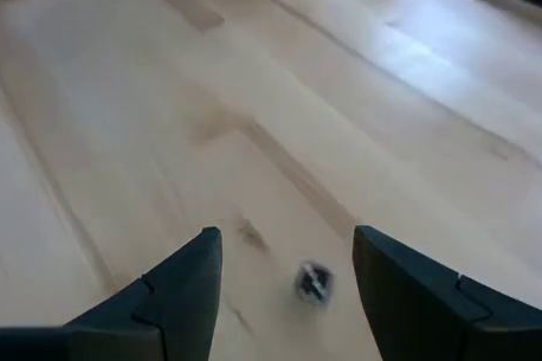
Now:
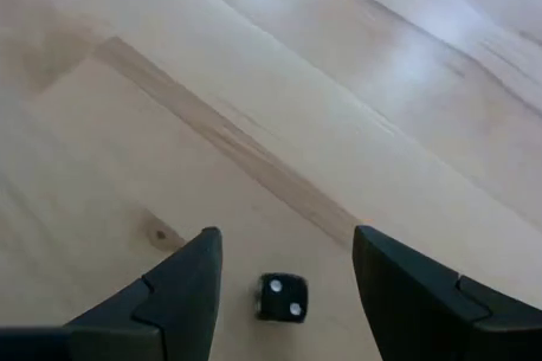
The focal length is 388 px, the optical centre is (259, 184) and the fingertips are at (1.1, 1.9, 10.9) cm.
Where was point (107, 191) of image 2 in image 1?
[226, 204]
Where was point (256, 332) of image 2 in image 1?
[294, 306]
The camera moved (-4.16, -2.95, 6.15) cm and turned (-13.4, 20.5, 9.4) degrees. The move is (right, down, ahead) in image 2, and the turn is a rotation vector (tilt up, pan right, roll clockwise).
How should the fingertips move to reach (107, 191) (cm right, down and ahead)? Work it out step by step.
In image 1: (226, 204)
Lens distortion: small
With the camera's turn undone = (226, 204) rotated by (13.4, -20.5, -9.4) degrees = (70, 127)
Shift in y = 127 - 191 = -64 px
Pixels from centre = 127 - 184 = -57 px
Depth = (focal length × move down - pixels from centre × move ahead) / shift = (388 × (-2.95) - (-57) × 6.15) / (-64) = (-1144.6 - (-350.55)) / (-64) = -794.05 / (-64) = 12.4 cm
Right of the camera = (x - centre x) × depth / focal length = (107 - 259) × 12.4 / 388 = -4.9 cm
Down from the camera = (y - centre y) × depth / focal length = (191 - 184) × 12.4 / 388 = 0.2 cm
From the fingertips = (right, down, depth) - fingertips = (-4.9, 0.2, 12.4) - (1.1, 1.9, 10.9) = (-6.0, -1.7, 1.5) cm
Is that point where the fingertips would close? no
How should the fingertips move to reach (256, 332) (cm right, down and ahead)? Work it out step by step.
In image 1: (294, 306)
Lens distortion: small
With the camera's turn undone = (294, 306) rotated by (13.4, -20.5, -9.4) degrees = (166, 217)
Shift in y = 217 - 332 = -115 px
Pixels from centre = 217 - 184 = 33 px
Depth = (focal length × move down - pixels from centre × move ahead) / shift = (388 × (-2.95) - 33 × 6.15) / (-115) = (-1144.6 - 202.95) / (-115) = -1347.55 / (-115) = 11.7 cm
Right of the camera = (x - centre x) × depth / focal length = (256 - 259) × 11.7 / 388 = -0.1 cm
Down from the camera = (y - centre y) × depth / focal length = (332 - 184) × 11.7 / 388 = 4.5 cm
From the fingertips = (right, down, depth) - fingertips = (-0.1, 4.5, 11.7) - (1.1, 1.9, 10.9) = (-1.2, 2.6, 0.8) cm
Is that point where the fingertips would close? no
